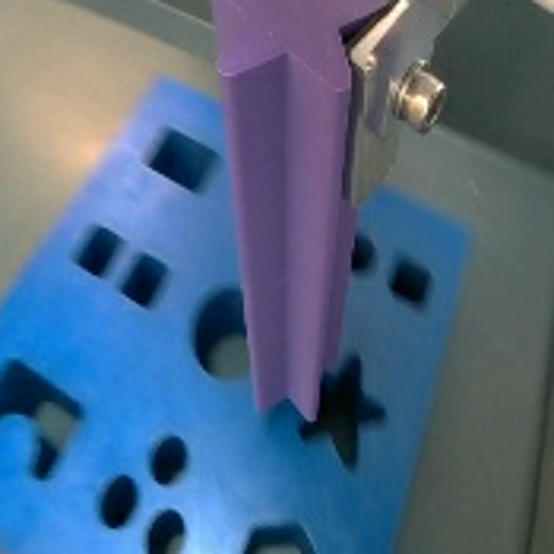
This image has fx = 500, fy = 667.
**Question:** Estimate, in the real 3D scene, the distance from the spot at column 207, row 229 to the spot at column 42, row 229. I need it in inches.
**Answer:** around 5.5 inches

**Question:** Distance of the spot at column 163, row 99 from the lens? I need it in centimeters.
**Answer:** around 33.5 centimeters

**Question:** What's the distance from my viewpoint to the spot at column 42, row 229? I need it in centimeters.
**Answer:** around 35.6 centimeters

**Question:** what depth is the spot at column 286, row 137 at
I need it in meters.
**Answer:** around 0.125 meters

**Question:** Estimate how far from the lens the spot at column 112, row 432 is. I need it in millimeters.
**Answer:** around 250 millimeters

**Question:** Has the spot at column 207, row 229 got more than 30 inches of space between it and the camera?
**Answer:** no

